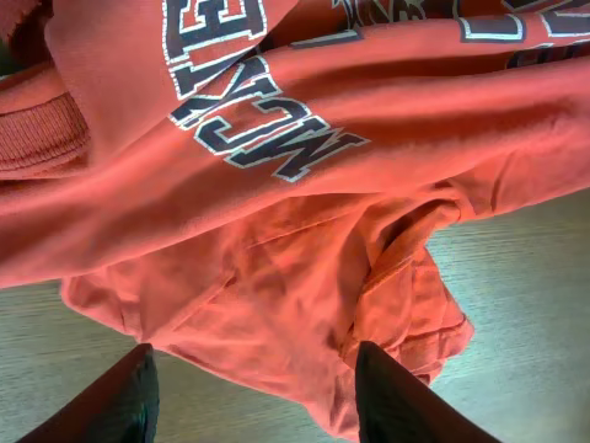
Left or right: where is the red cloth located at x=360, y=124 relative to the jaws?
right
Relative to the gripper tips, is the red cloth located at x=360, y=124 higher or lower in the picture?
higher
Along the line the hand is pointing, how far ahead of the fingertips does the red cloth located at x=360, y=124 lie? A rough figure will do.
roughly 0.11 metres
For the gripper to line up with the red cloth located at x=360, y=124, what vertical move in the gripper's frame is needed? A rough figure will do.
up 0.03 metres
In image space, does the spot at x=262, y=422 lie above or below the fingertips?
below
